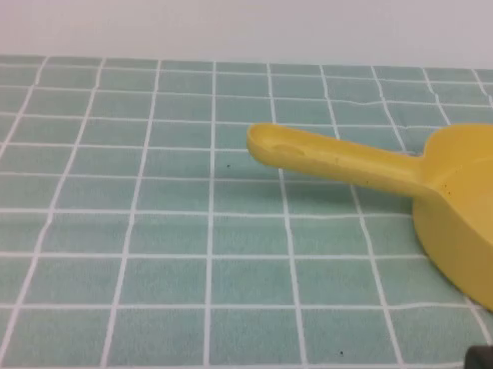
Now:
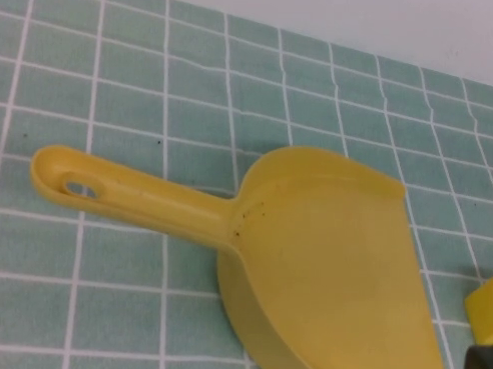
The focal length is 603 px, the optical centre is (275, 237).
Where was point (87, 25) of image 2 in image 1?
[261, 92]
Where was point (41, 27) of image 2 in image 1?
[225, 98]
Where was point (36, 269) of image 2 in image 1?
[258, 251]
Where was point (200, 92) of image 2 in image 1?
[364, 119]
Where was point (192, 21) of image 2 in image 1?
[344, 75]
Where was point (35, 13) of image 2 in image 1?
[219, 91]
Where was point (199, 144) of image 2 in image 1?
hidden
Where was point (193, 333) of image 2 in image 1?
[409, 288]
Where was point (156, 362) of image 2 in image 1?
[380, 312]
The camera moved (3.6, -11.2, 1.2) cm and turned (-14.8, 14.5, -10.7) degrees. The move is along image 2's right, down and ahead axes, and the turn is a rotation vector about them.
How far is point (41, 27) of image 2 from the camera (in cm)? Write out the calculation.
In image 1: (225, 98)
Lens distortion: small
Corrected for the turn = (225, 98) rotated by (14.8, -14.5, 10.7) degrees = (98, -117)
Parallax in y = -117 − 27 = -144 px
Pixels from centre = -117 − 237 = -354 px
Depth = (focal length × move down − pixels from centre × move ahead) / parallax = (603 × (-11.2) − (-354) × 1.2) / (-144) = (-6753.6 − (-424.8)) / (-144) = -6328.8 / (-144) = 44.0 cm
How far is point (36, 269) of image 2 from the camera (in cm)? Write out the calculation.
In image 1: (258, 251)
Lens distortion: small
Corrected for the turn = (258, 251) rotated by (14.8, -14.5, 10.7) degrees = (111, 71)
Parallax in y = 71 − 269 = -198 px
Pixels from centre = 71 − 237 = -166 px
Depth = (focal length × move down − pixels from centre × move ahead) / parallax = (603 × (-11.2) − (-166) × 1.2) / (-198) = (-6753.6 − (-199.2)) / (-198) = -6554.4 / (-198) = 33.1 cm
